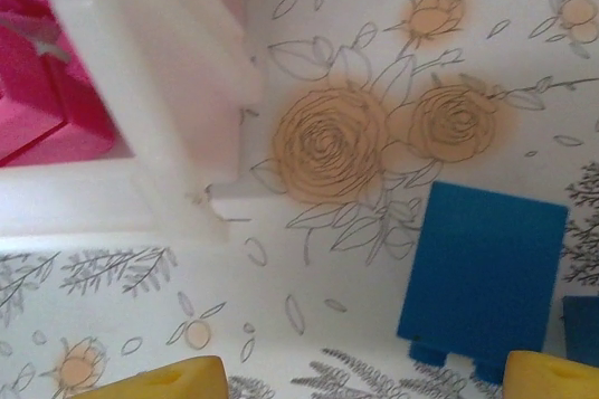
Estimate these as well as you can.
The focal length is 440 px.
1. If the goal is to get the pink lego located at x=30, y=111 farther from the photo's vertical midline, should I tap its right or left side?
Right.
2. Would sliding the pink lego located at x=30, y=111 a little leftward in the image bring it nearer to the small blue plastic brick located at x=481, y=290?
No.
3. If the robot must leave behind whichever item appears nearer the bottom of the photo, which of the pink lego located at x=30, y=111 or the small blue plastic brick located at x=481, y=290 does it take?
The pink lego.
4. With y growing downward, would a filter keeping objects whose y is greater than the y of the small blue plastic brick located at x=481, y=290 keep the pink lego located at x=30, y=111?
No.
